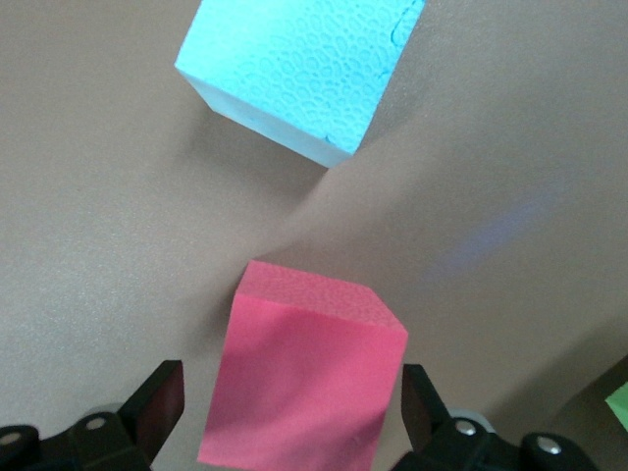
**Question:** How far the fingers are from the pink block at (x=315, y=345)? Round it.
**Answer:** 5 cm

